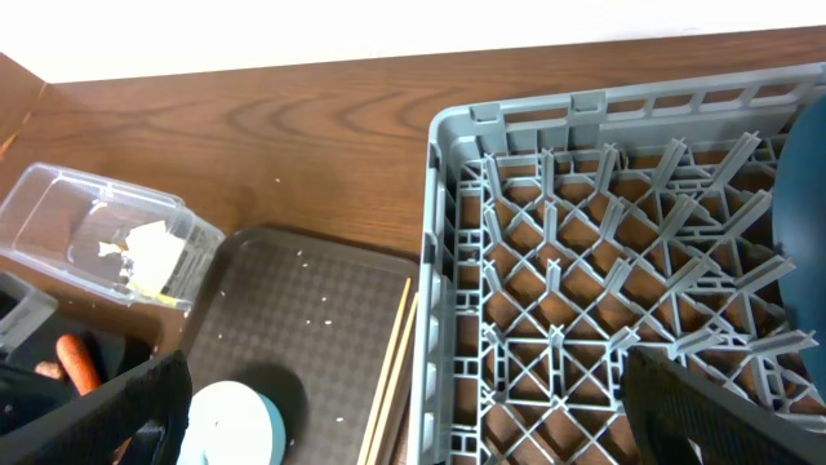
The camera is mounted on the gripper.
sideways offset of the wooden stick at column 403, row 302 from fingertips: left 0.8cm
fingers to the wooden stick at column 403, row 302 forward along the gripper's axis: 31.1cm
